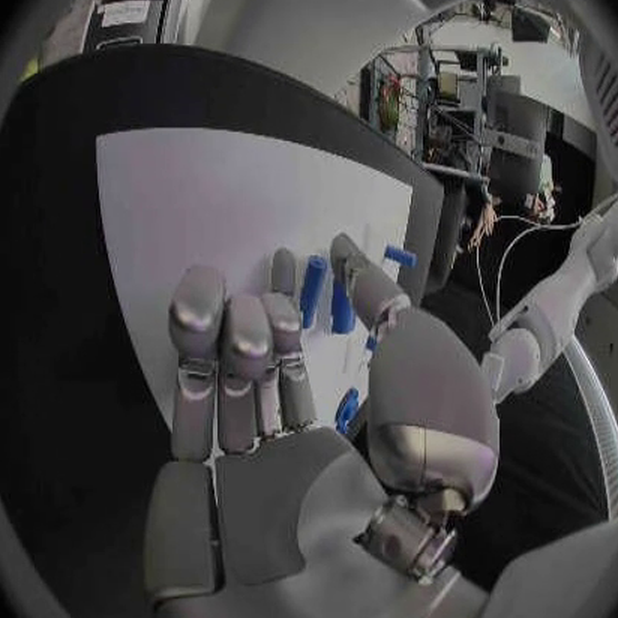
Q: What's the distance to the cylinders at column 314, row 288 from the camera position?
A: 15.1 centimetres
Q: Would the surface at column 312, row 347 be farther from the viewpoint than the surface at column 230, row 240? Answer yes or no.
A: yes
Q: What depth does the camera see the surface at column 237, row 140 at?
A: 9.2 centimetres
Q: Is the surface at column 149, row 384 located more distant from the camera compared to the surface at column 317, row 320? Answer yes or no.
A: no
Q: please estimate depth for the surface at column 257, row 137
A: 9.9 centimetres
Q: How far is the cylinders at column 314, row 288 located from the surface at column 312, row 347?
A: 7.0 centimetres
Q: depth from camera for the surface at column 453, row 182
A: 101.5 centimetres
